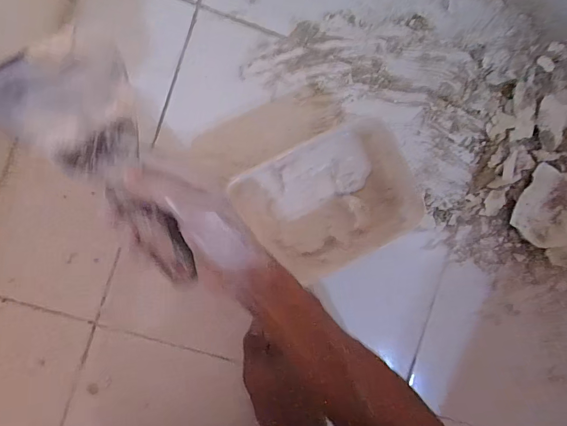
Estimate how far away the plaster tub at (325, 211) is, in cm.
45.3
